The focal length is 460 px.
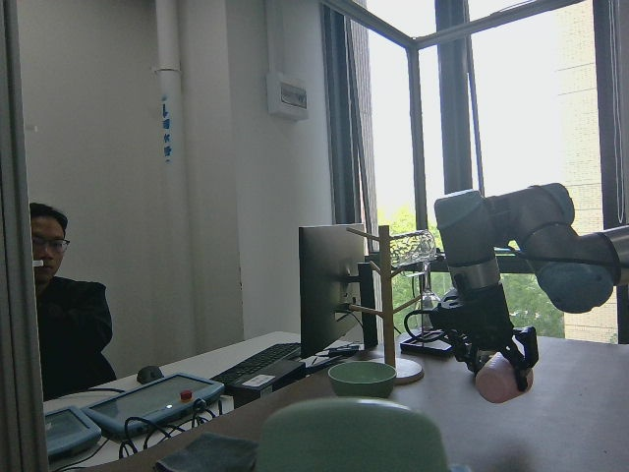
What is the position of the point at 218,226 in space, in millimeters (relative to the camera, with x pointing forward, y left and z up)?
(2637, 555, 69)

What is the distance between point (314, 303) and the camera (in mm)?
1130

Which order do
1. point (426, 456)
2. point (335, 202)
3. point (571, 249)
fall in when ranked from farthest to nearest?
point (335, 202) > point (571, 249) > point (426, 456)

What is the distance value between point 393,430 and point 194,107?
2829 mm

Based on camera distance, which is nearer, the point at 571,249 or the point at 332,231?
the point at 571,249

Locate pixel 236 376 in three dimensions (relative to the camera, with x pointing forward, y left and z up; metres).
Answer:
(1.330, 0.229, -0.400)

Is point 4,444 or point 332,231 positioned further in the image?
point 332,231

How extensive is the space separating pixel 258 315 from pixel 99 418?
163.0cm

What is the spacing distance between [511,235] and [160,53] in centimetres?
260.1

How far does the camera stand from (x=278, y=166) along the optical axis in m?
2.882

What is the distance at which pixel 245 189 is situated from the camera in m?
2.635

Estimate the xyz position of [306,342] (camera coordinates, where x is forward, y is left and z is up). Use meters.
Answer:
(1.093, 0.021, -0.249)

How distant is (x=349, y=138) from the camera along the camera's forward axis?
3376 mm

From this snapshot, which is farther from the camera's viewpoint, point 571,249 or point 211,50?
point 211,50

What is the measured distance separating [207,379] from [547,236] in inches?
40.89

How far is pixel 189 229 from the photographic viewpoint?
9.016ft

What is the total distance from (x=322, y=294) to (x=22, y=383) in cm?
71.5

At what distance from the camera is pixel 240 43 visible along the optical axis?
2.665m

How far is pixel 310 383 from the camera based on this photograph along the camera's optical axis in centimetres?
101.5

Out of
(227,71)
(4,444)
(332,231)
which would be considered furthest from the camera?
(227,71)

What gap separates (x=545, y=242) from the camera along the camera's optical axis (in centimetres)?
65.8

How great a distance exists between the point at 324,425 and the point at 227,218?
2.535 meters

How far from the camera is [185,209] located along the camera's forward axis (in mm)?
2739
